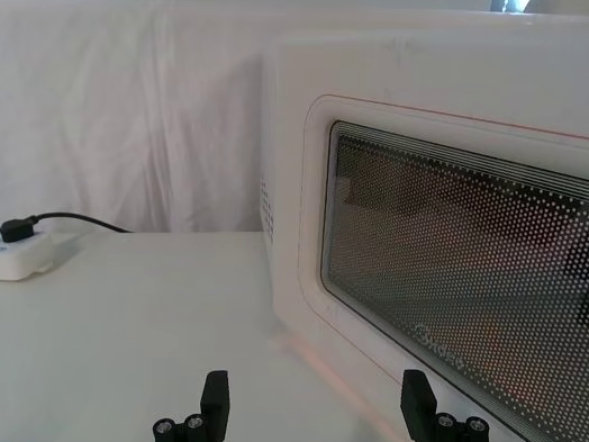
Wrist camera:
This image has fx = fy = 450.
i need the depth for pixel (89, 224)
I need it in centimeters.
65.0 cm
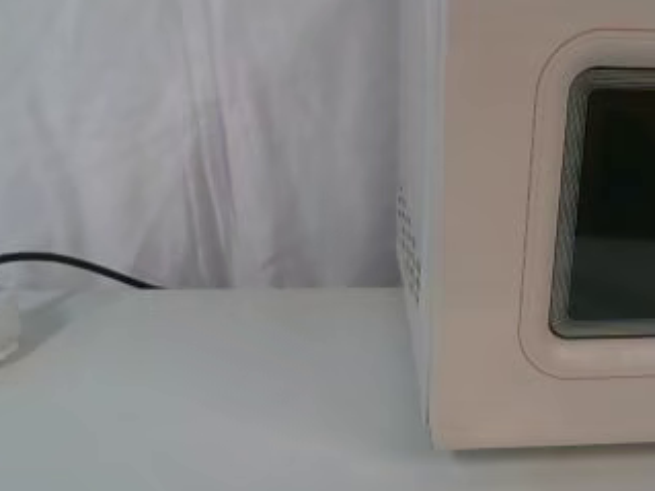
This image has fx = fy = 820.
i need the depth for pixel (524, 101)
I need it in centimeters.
32.7 cm
